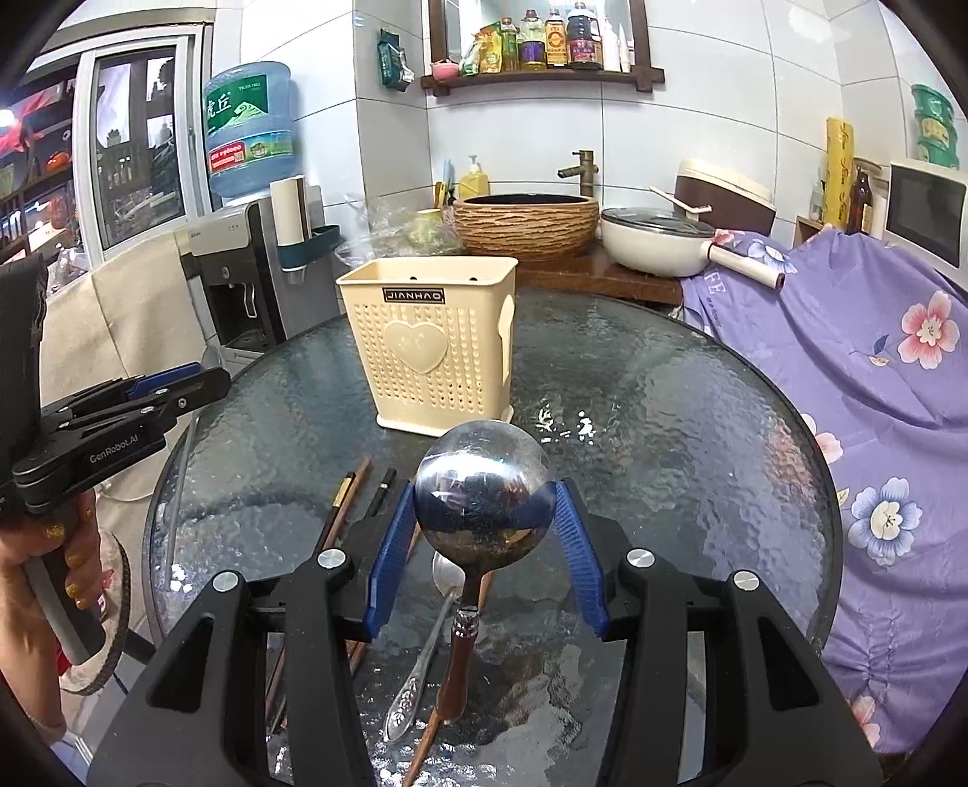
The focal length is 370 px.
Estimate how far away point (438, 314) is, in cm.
27.7
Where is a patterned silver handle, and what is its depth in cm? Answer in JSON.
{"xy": [405, 700], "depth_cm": 15.5}
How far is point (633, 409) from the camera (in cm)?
37.5
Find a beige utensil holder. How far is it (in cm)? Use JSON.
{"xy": [431, 321], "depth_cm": 28.3}
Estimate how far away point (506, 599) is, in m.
0.22
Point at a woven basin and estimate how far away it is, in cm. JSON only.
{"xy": [532, 227], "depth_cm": 77.5}
